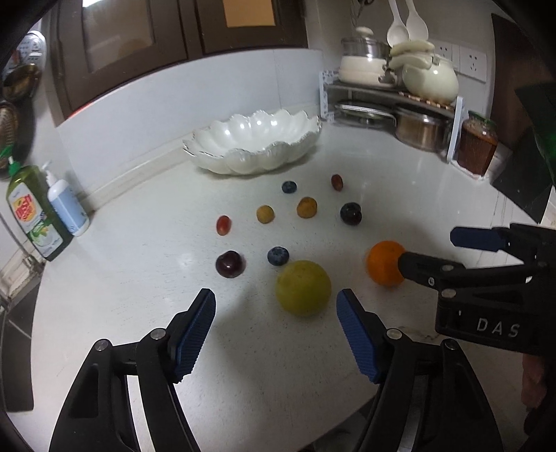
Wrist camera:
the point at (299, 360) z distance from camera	15 cm.
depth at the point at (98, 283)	23 cm.
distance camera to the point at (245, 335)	18 cm.
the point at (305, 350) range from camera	16 cm.
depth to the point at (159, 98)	37 cm.
